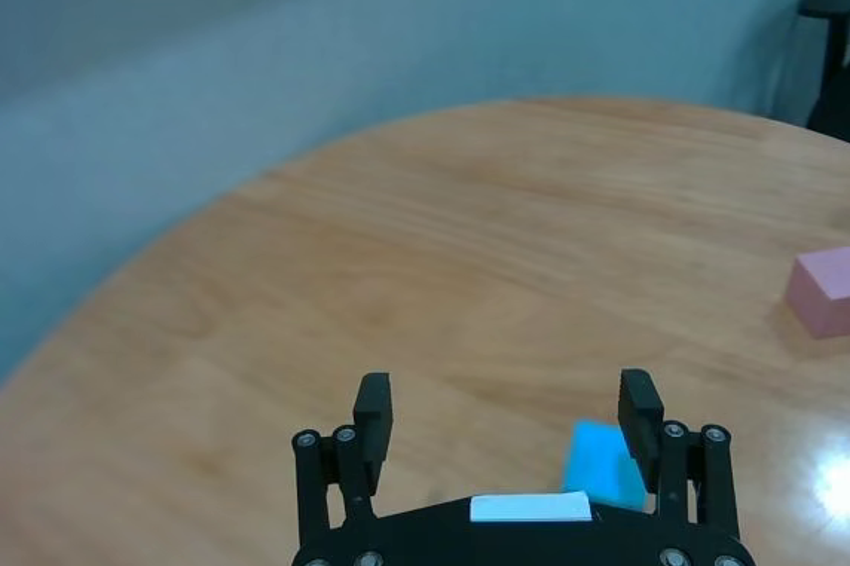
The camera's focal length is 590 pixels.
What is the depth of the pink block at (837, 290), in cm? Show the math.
Physical size ~ 4.0 cm
Edge pixels: (832, 250), (844, 332)
Size in the image = sqrt((844 - 832)**2 + (332 - 250)**2) = 83 px
Distance from the camera = focal length * physical size / size in the image = 590 * 4.0 / 83 = 28.4 cm
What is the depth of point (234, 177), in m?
0.457
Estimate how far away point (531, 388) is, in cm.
28.6
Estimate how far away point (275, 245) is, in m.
0.397
